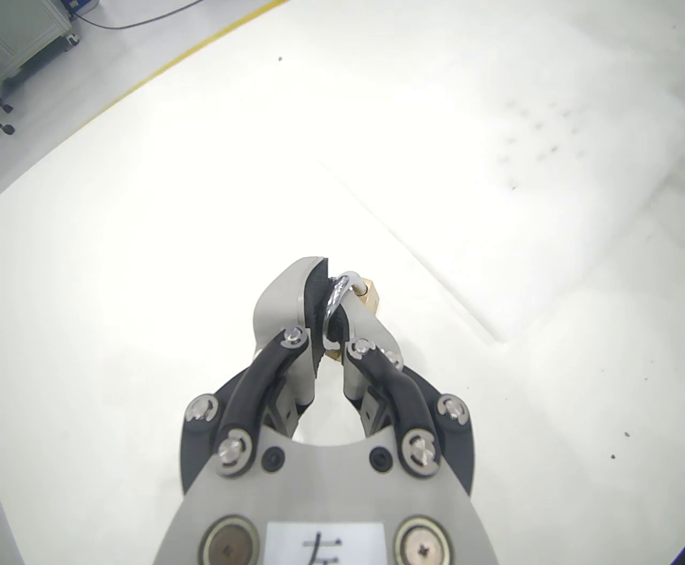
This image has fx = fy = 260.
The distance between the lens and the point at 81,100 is 58.8 inches.
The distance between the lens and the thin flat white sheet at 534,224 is 7.1 inches.
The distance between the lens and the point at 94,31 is 71.3 inches.
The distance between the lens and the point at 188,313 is 7.4 inches.
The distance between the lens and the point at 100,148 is 9.4 inches.
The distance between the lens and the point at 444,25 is 9.5 inches.
